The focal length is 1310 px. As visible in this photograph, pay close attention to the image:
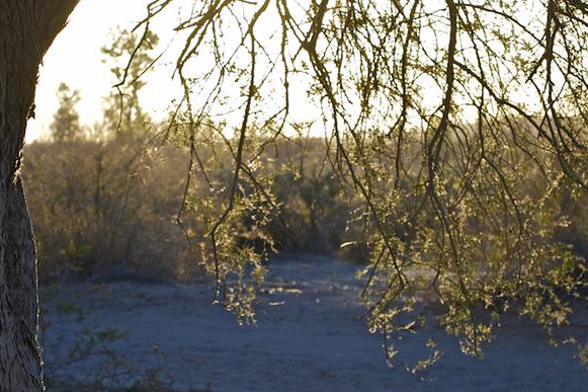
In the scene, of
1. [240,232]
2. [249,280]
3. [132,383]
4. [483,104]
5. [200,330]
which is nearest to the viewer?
[483,104]

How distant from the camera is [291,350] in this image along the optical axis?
590 inches

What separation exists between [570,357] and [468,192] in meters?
7.81

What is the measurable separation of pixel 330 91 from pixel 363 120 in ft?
1.25

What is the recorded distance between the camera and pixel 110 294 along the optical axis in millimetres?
18439

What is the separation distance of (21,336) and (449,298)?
10.0 feet

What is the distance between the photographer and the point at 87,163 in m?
21.3

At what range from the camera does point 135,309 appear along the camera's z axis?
700 inches

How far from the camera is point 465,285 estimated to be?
6587 millimetres

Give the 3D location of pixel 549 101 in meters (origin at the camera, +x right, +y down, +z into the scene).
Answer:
(1.15, -0.42, 5.85)

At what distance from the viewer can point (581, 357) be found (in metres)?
7.21

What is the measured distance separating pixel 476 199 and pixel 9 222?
275 cm

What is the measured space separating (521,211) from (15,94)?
3532 millimetres

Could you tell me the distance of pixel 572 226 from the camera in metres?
16.2

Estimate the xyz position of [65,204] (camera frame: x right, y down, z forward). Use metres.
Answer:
(-3.68, 0.13, 21.03)

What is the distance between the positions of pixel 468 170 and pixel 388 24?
33.3 inches

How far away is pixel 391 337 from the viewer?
626 inches

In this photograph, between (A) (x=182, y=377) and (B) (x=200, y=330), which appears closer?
(A) (x=182, y=377)

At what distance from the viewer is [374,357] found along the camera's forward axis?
48.4 feet

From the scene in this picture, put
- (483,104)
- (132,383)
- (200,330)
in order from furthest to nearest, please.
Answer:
(200,330), (132,383), (483,104)

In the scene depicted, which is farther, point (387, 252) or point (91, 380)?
point (91, 380)

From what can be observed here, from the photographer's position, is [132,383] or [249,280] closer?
[132,383]

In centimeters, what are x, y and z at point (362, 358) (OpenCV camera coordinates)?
(77, 181, 1465)
